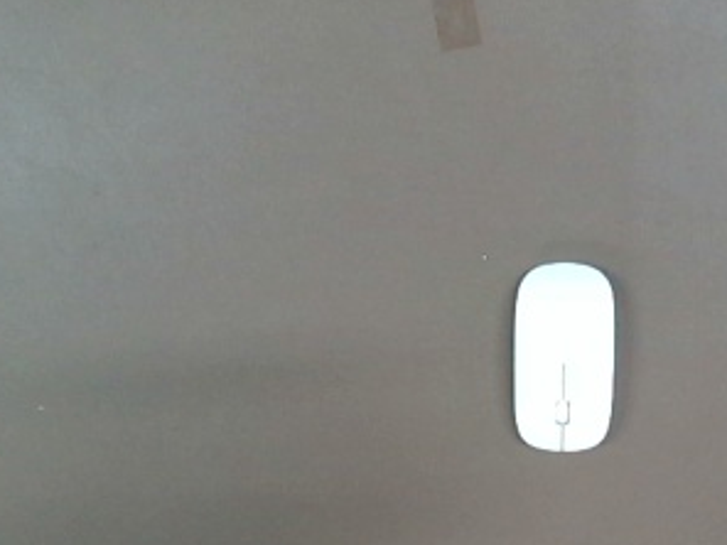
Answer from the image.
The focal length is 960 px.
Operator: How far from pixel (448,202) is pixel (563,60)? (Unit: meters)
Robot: My estimate is 0.104 meters.
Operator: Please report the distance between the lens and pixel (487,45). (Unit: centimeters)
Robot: Its depth is about 54.6 centimeters.
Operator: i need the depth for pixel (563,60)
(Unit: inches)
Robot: Pixel (563,60) sits about 21.2 inches away.
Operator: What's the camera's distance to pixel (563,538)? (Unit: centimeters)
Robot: Approximately 56.7 centimeters.
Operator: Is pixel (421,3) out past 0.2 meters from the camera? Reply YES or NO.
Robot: YES
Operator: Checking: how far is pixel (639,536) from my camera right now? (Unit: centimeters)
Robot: It's roughly 55.8 centimeters from the lens.
